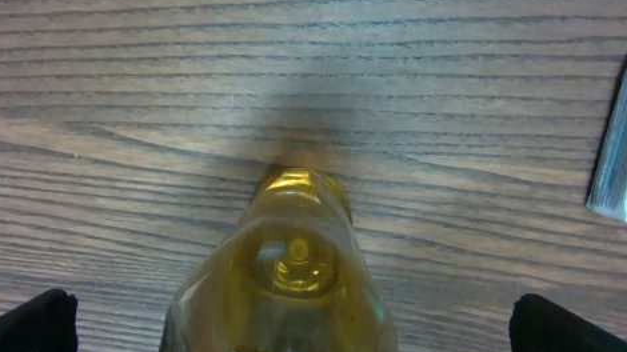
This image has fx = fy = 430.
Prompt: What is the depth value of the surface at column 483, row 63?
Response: Somewhere near 190 mm.

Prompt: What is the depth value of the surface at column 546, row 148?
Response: Somewhere near 194 mm.

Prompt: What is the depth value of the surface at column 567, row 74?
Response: Somewhere near 190 mm.

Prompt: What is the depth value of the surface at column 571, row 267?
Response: Somewhere near 200 mm.

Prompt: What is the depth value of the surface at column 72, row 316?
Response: Somewhere near 97 mm.

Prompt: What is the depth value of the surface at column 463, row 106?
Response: Somewhere near 192 mm.

